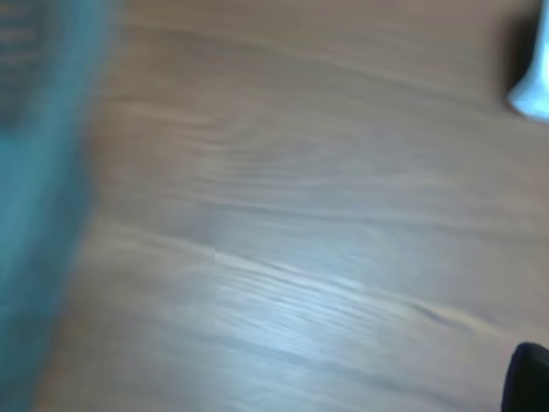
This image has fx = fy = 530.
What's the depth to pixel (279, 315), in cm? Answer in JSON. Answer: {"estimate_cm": 46.7}
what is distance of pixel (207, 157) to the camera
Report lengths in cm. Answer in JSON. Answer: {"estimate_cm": 49.2}
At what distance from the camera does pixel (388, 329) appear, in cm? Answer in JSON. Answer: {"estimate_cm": 48.0}
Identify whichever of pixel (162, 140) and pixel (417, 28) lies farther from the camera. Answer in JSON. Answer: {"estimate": "pixel (417, 28)"}
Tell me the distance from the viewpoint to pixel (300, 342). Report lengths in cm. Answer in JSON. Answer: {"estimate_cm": 46.4}
